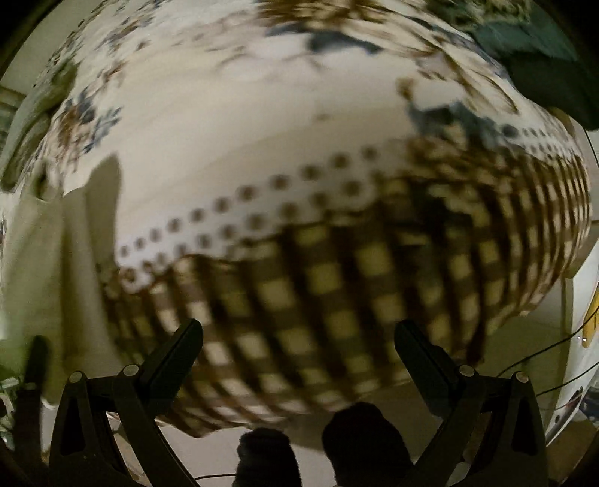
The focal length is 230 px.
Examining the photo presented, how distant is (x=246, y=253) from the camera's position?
0.147 m

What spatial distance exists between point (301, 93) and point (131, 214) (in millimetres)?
175

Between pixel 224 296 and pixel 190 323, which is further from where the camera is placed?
pixel 224 296

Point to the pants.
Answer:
(49, 270)

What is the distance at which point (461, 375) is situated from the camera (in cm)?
5.5

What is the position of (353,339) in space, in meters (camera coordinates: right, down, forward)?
(0.036, 0.058, 0.141)

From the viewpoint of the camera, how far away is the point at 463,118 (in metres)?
0.134

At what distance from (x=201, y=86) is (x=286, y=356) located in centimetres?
23.0

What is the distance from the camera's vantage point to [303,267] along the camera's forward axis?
0.143 m

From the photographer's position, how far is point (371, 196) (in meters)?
0.139

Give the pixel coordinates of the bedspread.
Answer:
[337,285]

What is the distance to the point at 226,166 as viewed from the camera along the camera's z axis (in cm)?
14.9

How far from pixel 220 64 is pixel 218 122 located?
2.57 inches

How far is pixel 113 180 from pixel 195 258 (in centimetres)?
13.5

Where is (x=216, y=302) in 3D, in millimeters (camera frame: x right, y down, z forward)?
(-57, 35, 150)

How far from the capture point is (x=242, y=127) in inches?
5.83

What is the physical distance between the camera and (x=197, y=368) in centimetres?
15.7

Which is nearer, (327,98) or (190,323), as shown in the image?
(190,323)
